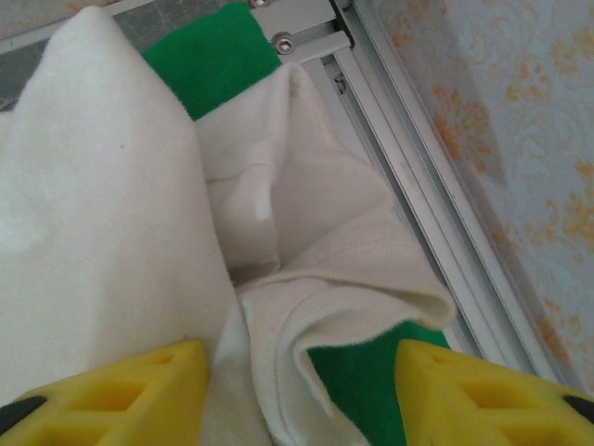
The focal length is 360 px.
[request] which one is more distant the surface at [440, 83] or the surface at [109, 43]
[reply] surface at [440, 83]
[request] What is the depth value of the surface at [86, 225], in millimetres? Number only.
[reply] 89
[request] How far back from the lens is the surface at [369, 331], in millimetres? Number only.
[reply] 84
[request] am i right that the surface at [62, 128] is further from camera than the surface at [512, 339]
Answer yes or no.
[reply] No.
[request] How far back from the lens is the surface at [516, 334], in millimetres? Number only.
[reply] 220
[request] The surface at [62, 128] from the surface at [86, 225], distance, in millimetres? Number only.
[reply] 27
